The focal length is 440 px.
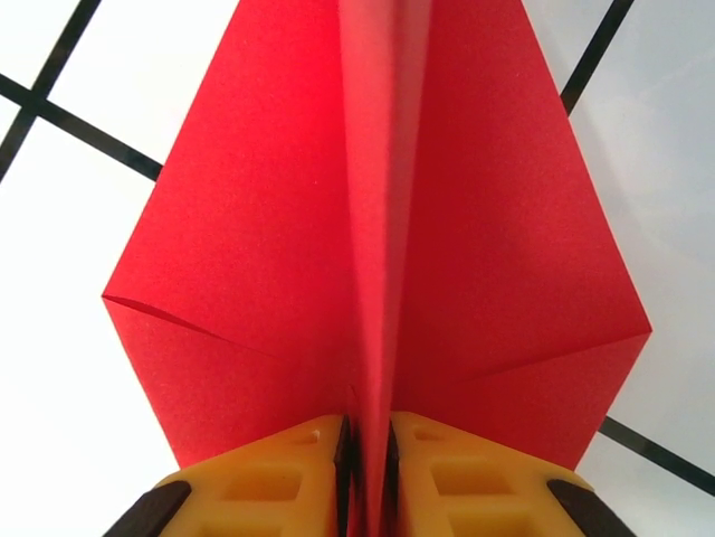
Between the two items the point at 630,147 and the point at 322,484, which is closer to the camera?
the point at 322,484

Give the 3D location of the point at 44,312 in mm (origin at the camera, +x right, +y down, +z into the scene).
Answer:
(-68, 9, 94)

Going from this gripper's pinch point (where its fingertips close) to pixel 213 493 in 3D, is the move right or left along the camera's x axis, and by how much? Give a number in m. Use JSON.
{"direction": "left", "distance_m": 0.022}

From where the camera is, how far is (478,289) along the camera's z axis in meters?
0.089

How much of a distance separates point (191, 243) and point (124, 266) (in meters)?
0.015

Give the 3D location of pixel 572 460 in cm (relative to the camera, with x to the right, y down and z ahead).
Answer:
(4.6, 4.0, 9.3)

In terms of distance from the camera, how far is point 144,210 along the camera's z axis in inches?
3.64

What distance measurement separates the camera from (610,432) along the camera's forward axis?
3.80 inches

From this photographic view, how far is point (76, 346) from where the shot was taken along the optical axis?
9.5 centimetres

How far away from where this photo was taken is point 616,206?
9.5 centimetres

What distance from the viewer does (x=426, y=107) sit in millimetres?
86

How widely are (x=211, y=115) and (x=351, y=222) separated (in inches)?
1.42

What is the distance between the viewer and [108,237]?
94 millimetres

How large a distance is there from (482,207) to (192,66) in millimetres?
68

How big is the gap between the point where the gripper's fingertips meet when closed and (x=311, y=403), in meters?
0.014

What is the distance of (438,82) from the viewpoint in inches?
3.39

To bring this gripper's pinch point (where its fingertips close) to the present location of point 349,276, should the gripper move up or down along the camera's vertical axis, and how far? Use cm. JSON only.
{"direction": "up", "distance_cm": 3.4}

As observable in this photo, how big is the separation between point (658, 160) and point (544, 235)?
1.30 inches

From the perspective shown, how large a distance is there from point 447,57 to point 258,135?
0.041m

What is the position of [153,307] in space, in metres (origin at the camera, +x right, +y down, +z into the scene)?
(-0.043, 0.007, 0.092)

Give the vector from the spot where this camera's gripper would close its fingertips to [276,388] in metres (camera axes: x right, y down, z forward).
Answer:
(-0.019, -0.010, 0.001)

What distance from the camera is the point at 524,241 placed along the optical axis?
0.089 m

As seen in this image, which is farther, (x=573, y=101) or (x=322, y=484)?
(x=573, y=101)

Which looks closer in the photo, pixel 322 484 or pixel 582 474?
pixel 322 484

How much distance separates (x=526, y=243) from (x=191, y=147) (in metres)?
0.072
